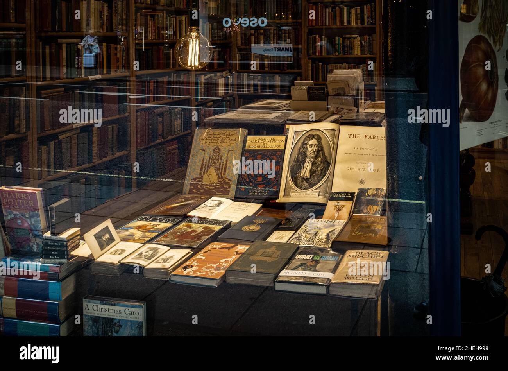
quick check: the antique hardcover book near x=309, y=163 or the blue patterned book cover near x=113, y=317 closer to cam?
The nearer one is the blue patterned book cover.
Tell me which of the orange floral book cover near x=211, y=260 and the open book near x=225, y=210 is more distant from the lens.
The open book, I'd say.
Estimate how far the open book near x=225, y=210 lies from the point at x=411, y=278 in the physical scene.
Just about 2.3 ft.
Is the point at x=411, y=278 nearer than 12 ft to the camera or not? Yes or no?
yes
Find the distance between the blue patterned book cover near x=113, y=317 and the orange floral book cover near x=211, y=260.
Best guess: 1.0 ft.
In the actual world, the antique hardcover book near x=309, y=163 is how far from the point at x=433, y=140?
Somewhere around 2.3 ft.
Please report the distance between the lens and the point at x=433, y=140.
Roughly 6.0 ft.
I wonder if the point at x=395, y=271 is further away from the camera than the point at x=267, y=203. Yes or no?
no
